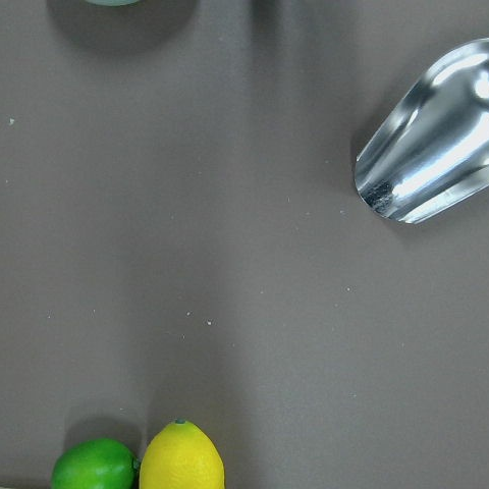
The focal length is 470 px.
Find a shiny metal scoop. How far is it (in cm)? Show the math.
Pixel: (462, 129)
Opposite edges: (422, 78), (483, 187)
Size in the image = √((483 − 422)² + (187 − 78)²) = 125 px
Physical size ≈ 9.3 cm
Depth = focal length × physical size ÷ size in the image = 470 × 9.3 ÷ 125 = 35.0 cm
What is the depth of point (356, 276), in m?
0.382
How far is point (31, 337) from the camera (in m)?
0.414
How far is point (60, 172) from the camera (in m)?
0.409
